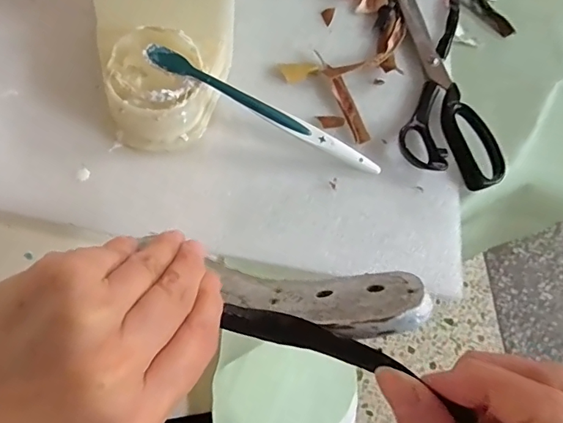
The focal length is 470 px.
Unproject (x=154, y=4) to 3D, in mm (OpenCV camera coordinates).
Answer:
(-89, -143, 316)

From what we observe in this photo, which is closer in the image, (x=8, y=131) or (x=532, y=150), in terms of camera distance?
(x=8, y=131)

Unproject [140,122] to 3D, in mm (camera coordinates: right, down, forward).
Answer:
(-98, -61, 315)

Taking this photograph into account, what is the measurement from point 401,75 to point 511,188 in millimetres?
131

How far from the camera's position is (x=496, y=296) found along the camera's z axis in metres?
1.157

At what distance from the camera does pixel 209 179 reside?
0.341 meters

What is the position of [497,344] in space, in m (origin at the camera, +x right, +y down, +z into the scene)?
(0.463, 0.289, 1.106)

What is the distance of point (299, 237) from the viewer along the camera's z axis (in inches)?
13.42

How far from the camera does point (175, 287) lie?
7.00 inches

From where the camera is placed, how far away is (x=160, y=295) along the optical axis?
0.170m

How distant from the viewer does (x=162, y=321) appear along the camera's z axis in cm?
16.3

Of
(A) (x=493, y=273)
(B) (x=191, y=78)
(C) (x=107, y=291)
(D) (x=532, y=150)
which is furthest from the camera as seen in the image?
(A) (x=493, y=273)

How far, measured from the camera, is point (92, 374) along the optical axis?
132 millimetres

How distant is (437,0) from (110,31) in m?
0.311

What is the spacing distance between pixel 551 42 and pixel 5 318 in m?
0.532

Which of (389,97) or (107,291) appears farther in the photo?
(389,97)

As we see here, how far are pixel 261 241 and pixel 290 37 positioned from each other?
0.193 meters

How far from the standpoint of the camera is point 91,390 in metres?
0.132

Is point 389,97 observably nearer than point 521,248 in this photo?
Yes

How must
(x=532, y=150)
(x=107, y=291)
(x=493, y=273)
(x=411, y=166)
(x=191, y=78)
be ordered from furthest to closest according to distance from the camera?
(x=493, y=273) → (x=532, y=150) → (x=411, y=166) → (x=191, y=78) → (x=107, y=291)

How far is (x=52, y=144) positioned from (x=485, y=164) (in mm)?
332

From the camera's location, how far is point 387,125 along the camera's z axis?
1.277ft

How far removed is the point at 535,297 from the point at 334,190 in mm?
1008
